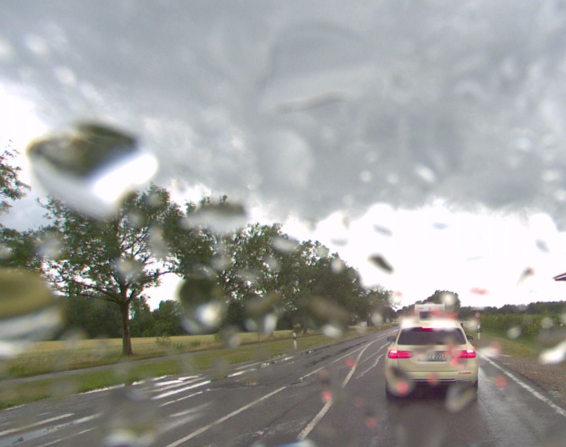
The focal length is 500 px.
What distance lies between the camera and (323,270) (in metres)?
66.0

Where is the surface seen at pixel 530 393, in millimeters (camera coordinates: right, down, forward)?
(4609, 3084, 8328)

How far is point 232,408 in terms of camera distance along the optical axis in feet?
30.6

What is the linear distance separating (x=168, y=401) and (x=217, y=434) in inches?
167

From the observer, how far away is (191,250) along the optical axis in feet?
116

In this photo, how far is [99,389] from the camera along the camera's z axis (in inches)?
653

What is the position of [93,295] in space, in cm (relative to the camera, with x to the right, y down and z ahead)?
(-1052, 442, 3301)

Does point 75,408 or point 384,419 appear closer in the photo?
point 384,419

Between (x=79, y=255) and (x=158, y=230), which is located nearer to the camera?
(x=158, y=230)

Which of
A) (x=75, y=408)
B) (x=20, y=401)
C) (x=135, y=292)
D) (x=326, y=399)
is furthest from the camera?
(x=135, y=292)

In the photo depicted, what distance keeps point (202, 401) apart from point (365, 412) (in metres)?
4.08

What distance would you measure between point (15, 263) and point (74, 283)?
11.0 m

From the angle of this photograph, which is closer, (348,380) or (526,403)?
(526,403)

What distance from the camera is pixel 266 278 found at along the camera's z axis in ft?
176

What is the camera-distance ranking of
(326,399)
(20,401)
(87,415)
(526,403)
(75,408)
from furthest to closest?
(20,401), (75,408), (87,415), (326,399), (526,403)

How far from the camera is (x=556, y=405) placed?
7024 millimetres

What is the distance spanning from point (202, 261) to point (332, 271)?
3476 cm

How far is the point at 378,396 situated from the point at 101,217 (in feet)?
87.3

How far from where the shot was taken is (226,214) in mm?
44338

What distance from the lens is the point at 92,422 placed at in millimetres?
9363

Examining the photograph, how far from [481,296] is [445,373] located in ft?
145

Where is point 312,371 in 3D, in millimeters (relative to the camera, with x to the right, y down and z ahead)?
(912, 4361, 14976)

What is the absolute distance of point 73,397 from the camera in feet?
44.7
